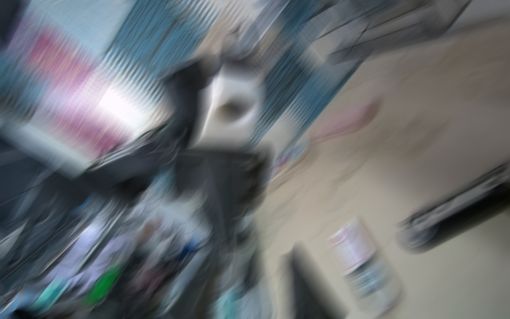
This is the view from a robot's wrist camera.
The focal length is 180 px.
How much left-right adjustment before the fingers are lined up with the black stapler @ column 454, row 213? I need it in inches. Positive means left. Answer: -10.4
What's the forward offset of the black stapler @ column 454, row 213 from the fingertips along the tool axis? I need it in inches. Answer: 4.4
